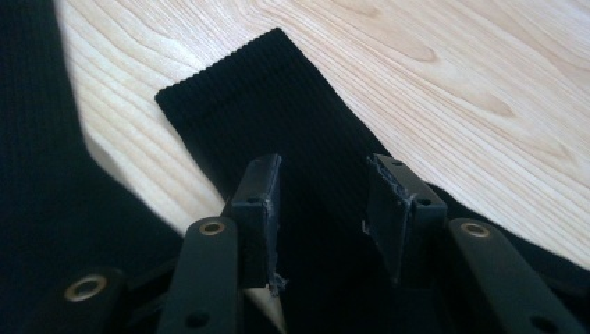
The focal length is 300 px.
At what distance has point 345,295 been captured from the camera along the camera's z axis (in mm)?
100

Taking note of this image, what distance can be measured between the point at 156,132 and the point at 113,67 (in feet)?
0.136

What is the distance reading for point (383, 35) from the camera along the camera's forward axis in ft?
0.559

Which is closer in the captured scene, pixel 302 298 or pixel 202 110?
pixel 302 298

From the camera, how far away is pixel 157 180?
128 mm

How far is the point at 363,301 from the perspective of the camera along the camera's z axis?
100 millimetres

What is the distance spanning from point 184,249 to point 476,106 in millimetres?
165

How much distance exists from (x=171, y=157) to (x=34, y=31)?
0.297 feet

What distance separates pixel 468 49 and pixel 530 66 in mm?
39

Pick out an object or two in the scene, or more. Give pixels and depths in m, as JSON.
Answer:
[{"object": "longer sock", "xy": [35, 174], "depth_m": 0.120}]

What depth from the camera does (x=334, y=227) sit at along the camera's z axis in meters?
0.113

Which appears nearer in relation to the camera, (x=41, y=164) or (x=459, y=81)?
(x=41, y=164)

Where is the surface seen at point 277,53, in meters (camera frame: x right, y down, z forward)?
(-0.008, -0.056, 0.150)

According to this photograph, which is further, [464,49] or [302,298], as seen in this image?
[464,49]

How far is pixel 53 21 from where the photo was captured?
14.4 centimetres

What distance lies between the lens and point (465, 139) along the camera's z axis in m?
0.154

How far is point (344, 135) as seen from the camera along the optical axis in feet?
0.436

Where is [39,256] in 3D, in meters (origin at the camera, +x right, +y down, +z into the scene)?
(-0.079, 0.028, 0.093)
